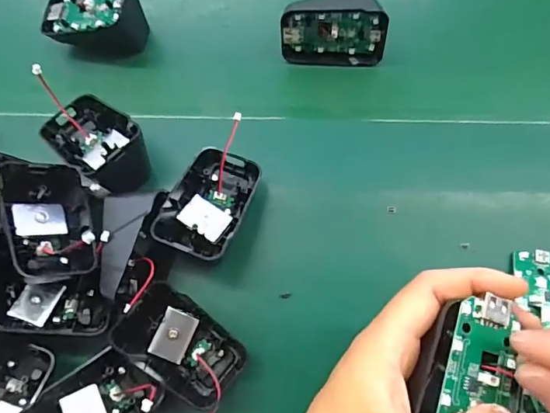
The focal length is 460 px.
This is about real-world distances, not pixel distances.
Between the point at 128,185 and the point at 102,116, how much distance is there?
0.168 feet

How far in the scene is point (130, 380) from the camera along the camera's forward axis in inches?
10.50

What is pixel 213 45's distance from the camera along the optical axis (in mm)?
345

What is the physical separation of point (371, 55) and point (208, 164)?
14.2cm

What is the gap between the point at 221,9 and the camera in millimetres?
353

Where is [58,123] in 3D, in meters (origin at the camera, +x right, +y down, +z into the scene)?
(-0.140, -0.054, 0.302)

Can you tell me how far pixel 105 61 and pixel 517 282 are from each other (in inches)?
11.79

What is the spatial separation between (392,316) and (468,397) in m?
0.043

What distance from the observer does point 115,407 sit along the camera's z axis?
25.9 cm

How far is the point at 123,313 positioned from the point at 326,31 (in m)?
0.219

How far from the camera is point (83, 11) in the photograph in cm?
32.5

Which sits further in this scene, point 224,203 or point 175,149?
point 175,149

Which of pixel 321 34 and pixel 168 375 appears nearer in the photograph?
pixel 168 375

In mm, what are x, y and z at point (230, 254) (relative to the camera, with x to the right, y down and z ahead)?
(-29, 31, 294)

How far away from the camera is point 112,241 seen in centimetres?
25.6

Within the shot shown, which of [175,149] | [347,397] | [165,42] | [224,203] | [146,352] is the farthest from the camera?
[165,42]

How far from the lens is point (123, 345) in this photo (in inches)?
9.50

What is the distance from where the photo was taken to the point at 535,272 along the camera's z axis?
0.887 ft

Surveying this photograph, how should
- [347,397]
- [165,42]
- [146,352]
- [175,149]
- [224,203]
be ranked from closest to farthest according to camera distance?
1. [347,397]
2. [146,352]
3. [224,203]
4. [175,149]
5. [165,42]

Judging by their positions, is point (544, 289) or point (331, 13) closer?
point (544, 289)

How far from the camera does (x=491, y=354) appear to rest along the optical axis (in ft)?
0.618

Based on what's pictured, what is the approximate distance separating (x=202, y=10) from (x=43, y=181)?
0.579ft

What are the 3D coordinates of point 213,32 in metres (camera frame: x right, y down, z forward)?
(-0.046, -0.131, 0.348)
